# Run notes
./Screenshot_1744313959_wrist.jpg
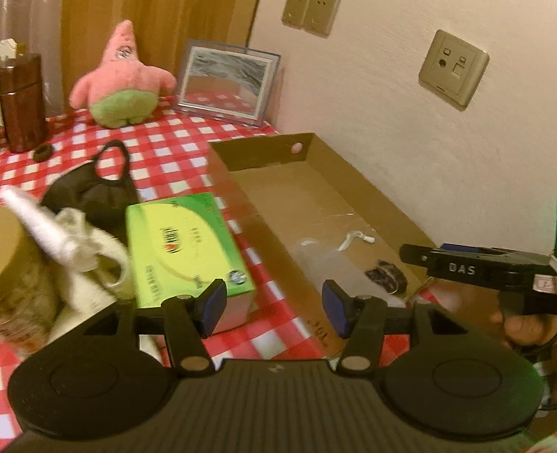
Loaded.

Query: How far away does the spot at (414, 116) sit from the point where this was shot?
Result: about 33.4 centimetres
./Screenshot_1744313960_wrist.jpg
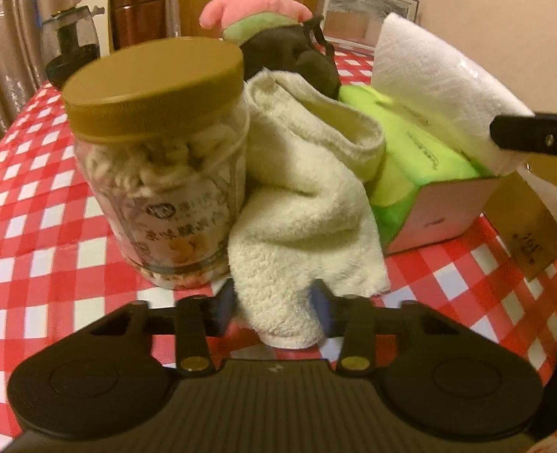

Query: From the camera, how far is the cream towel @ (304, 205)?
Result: about 15.0 centimetres
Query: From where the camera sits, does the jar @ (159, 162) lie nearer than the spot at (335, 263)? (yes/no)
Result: yes
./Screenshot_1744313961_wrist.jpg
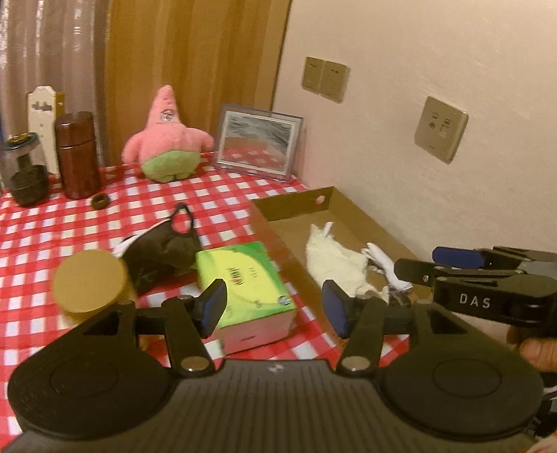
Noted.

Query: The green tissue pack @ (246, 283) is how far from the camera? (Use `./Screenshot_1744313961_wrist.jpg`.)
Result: about 32.9 centimetres
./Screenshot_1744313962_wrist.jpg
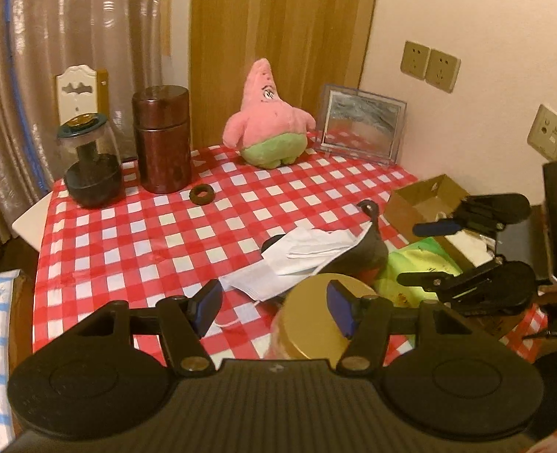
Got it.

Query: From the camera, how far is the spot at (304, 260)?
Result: about 37.6 centimetres
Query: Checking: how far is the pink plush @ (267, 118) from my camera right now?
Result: about 52.0 centimetres
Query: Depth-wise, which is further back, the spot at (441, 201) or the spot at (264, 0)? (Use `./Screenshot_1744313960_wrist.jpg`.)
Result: the spot at (264, 0)
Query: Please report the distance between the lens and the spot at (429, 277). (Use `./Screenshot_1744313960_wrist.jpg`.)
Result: about 18.6 centimetres
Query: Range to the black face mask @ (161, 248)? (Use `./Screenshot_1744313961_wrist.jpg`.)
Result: about 32.4 centimetres
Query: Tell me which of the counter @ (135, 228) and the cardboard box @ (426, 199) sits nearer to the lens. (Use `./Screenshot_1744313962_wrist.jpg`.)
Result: the counter
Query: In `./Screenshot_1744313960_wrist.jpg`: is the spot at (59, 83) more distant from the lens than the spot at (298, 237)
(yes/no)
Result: yes
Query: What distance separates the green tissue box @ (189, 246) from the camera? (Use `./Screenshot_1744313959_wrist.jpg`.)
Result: about 22.9 centimetres
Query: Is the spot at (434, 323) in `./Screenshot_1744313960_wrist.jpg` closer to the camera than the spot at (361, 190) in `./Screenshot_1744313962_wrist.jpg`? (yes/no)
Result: yes
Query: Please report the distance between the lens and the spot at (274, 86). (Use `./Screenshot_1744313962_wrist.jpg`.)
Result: about 56.9 centimetres
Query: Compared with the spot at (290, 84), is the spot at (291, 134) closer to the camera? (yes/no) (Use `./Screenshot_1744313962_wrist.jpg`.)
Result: yes
